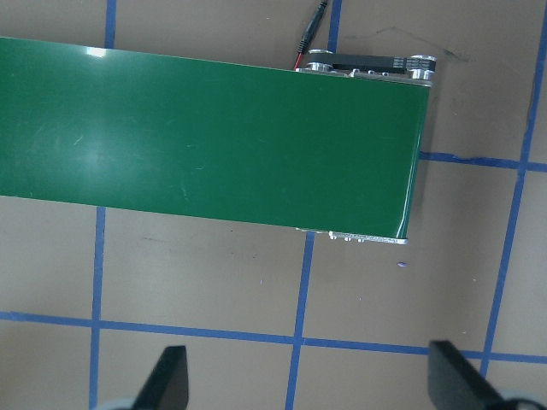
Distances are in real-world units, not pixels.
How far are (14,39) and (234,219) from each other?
10.23 inches

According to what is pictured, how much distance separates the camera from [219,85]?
14.55 inches

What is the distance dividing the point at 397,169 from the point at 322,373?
270mm

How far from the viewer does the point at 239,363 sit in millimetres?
483

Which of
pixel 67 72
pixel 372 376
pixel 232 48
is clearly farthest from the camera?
pixel 372 376

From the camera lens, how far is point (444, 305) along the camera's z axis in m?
0.477

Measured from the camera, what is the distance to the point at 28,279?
461 millimetres

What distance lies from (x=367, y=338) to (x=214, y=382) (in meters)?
0.196

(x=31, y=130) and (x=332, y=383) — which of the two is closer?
(x=31, y=130)

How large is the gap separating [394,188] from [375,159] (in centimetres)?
3.4

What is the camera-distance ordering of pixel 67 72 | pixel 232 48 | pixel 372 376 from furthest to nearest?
pixel 372 376 > pixel 232 48 > pixel 67 72

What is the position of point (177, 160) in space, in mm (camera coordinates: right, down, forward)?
(-96, -43, 379)

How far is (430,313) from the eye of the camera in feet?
1.569

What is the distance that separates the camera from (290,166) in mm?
382

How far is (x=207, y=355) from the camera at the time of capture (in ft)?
1.575

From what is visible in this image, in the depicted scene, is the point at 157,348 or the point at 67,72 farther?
the point at 157,348

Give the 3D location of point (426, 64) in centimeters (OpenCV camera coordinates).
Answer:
(14.3, -13.4, 37.7)

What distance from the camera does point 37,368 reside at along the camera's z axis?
0.478m

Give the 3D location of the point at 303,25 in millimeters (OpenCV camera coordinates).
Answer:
(29, -193, 425)

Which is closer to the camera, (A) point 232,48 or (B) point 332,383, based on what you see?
(A) point 232,48

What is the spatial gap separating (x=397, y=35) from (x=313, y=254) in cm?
26.1

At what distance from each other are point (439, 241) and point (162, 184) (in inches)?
12.57

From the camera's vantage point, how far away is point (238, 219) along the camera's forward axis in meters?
0.387
